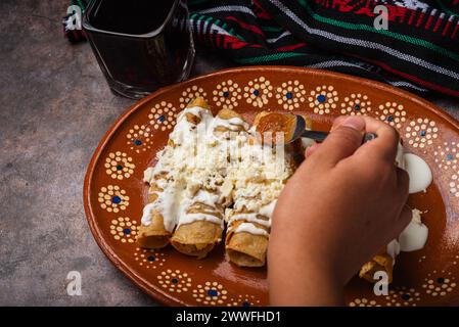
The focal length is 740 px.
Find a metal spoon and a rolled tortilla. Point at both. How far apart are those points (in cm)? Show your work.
Metal spoon: at (317, 134), depth ~ 55.8 cm
Rolled tortilla: at (256, 203), depth ~ 53.9 cm
Gap across the image ~ 6.9 cm
Depth gap = 55.8 - 53.9 = 1.9 cm
Distance = sqrt(gap across the image**2 + depth gap**2) = sqrt(6.9**2 + 1.9**2) = 7.2 cm
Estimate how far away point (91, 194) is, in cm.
56.4
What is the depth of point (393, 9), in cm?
61.8
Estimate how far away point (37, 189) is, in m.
0.619
